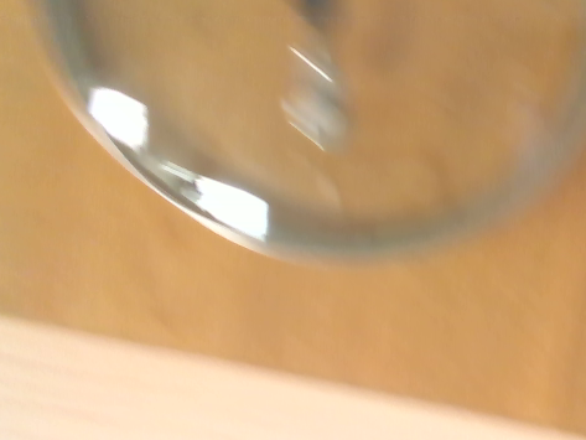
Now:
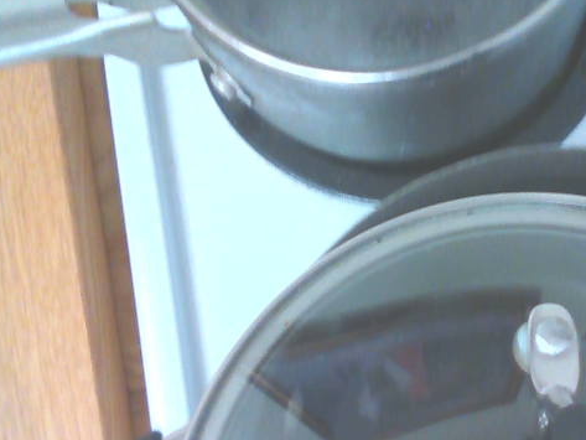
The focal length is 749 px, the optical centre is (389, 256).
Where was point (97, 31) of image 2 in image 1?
out of view
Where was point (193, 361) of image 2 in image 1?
out of view
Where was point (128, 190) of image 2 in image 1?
out of view
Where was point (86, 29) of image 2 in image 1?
out of view
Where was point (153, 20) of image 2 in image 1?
out of view
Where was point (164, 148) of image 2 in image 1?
out of view
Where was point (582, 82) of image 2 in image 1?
out of view
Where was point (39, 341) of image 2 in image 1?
out of view
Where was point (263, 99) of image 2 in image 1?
out of view
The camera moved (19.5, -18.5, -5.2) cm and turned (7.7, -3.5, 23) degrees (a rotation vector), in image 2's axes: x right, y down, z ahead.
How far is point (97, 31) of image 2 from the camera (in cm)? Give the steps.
Match in image 1: out of view, so can't triangulate
Depth by eye: about 26.8 cm
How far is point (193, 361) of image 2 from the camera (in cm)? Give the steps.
Match in image 1: out of view, so can't triangulate
Depth by eye: about 32.3 cm
